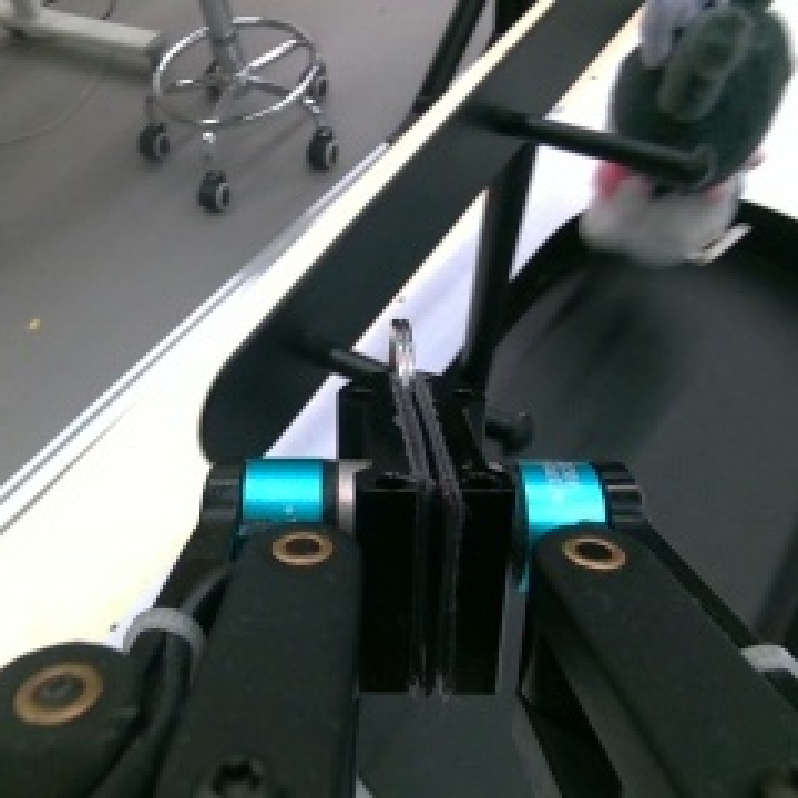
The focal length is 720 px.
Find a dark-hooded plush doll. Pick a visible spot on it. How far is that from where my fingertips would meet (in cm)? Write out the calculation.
Where the fingertips would meet: pixel (397, 447), depth ≈ 11.4 cm
Dark-hooded plush doll: pixel (706, 74), depth ≈ 21.8 cm
Forward = object depth - fingertip depth = 21.8 - 11.4 = 10.4 cm
Right of the fingertips ≈ 10.3 cm
Down from the fingertips ≈ -10.6 cm
Straight-line distance = √(forward² + right² + down²) = √(10.4² + 10.3² + (-10.6)²) = 18.1 cm
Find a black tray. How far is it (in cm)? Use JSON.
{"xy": [716, 374], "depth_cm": 31.7}
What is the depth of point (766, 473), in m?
0.291
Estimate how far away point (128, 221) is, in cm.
138.5
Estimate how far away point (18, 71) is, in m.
1.701
